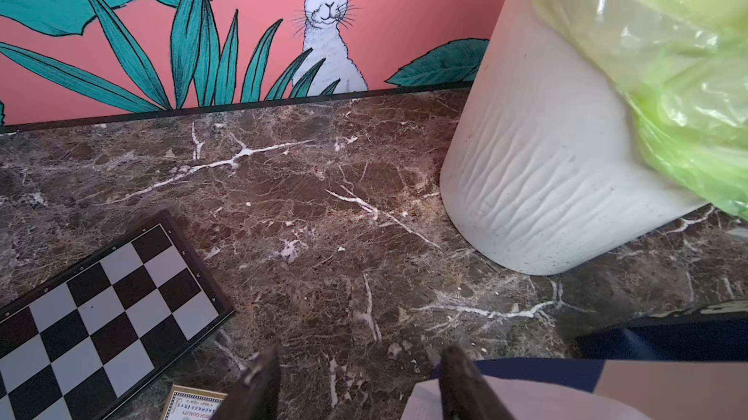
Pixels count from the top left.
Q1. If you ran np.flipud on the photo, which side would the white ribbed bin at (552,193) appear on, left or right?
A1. right

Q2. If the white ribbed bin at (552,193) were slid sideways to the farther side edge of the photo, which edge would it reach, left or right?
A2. left

